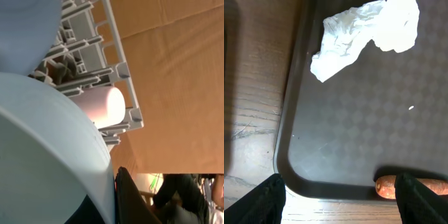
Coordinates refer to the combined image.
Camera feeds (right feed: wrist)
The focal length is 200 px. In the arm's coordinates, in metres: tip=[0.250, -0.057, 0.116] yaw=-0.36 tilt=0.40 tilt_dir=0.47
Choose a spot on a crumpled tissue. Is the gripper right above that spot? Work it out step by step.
Crumpled tissue: at (365, 34)
Going straight down, the gripper lands at: (305, 124)
Gap right in the picture: about 0.051 m
Gap up in the picture: about 0.088 m
Picture right, in the arm's axes = (cos(yaw), sin(yaw)) = (cos(-0.36), sin(-0.36)) = (0.936, -0.352)
Picture up, in the arm's axes = (-sin(yaw), cos(yaw)) = (0.352, 0.936)
Move = gap right * picture right + gap up * picture up = 0.051 * (0.936, -0.352) + 0.088 * (0.352, 0.936) = (0.079, 0.064) m
New position = tip + move = (0.250, -0.057) + (0.079, 0.064) = (0.329, 0.007) m
Length of the move = sqrt(0.079^2 + 0.064^2) = 0.102 m
Lined up (within 0.02 m)? 0.102 >= 0.02, so no
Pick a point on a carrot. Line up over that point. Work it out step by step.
Carrot: at (439, 187)
Going straight down, the gripper lands at: (305, 124)
Gap right in the picture: about 0.165 m
Gap up in the picture: about -0.086 m
Picture right, in the arm's axes = (cos(yaw), sin(yaw)) = (cos(-0.36), sin(-0.36)) = (0.936, -0.352)
Picture up, in the arm's axes = (-sin(yaw), cos(yaw)) = (0.352, 0.936)
Move = gap right * picture right + gap up * picture up = 0.165 * (0.936, -0.352) + (-0.086) * (0.352, 0.936) = (0.124, -0.139) m
New position = tip + move = (0.250, -0.057) + (0.124, -0.139) = (0.374, -0.196) m
Length of the move = sqrt(0.124^2 + (-0.139)^2) = 0.186 m
Already lined up (within 0.02 m)? 0.186 >= 0.02, so no
